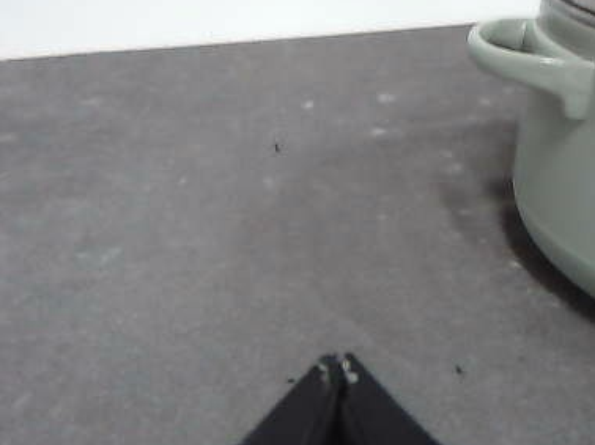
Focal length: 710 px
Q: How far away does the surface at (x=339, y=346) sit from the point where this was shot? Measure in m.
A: 0.33 m.
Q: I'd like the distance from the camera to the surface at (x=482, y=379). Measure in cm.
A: 30 cm.
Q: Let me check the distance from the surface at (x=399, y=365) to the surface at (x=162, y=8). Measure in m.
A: 0.56 m.
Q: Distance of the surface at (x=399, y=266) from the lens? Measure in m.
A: 0.38 m.
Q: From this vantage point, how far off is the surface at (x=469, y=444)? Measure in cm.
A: 27 cm.
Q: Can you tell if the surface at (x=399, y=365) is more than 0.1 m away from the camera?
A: Yep.
